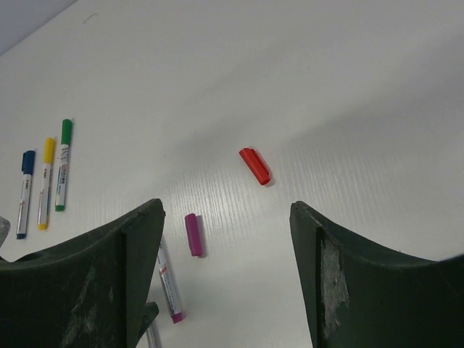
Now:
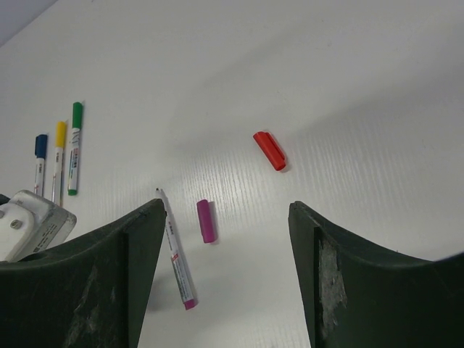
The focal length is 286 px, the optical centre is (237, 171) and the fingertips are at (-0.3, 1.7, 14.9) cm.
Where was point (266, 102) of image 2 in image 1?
[251, 120]
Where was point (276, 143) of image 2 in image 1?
[260, 158]
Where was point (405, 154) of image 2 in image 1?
[380, 168]
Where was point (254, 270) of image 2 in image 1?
[241, 281]
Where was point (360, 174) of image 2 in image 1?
[339, 187]
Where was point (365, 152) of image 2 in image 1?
[344, 167]
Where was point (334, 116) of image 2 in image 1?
[315, 133]
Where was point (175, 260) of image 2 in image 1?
[163, 274]
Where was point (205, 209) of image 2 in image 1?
[193, 222]
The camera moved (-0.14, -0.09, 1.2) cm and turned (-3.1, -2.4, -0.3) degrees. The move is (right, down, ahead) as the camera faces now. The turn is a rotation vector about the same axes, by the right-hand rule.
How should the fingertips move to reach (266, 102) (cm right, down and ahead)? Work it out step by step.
Same point in image 1: (251, 120)
Lens distortion: small
Without the rotation = (251, 120) rotated by (3.1, 2.4, 0.3) degrees = (264, 104)
Shift in x = 264 − 266 = -2 px, too small to triangulate
Depth ≈ 28.4 cm
Right of the camera = (x − centre x) × depth / focal length = (266 − 237) × 28.4 / 286 = 2.9 cm
Down from the camera = (y − centre y) × depth / focal length = (102 − 171) × 28.4 / 286 = -6.9 cm
Offset = (right, down, depth) − fingertips = (2.9, -6.9, 28.4) − (-0.3, 1.7, 14.9) = (3.2, -8.6, 13.5) cm
Is that point where the fingertips would close? no
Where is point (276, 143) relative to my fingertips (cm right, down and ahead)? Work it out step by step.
Same point in image 1: (260, 158)
Lens distortion: small
Without the rotation = (260, 158) rotated by (3.1, 2.4, 0.3) degrees = (272, 143)
Shift in x = 272 − 276 = -4 px, too small to triangulate
Depth ≈ 26.8 cm
Right of the camera = (x − centre x) × depth / focal length = (276 − 237) × 26.8 / 286 = 3.7 cm
Down from the camera = (y − centre y) × depth / focal length = (143 − 171) × 26.8 / 286 = -2.6 cm
Offset = (right, down, depth) − fingertips = (3.7, -2.6, 26.8) − (-0.3, 1.7, 14.9) = (4.0, -4.3, 11.9) cm
Is that point where the fingertips would close? no
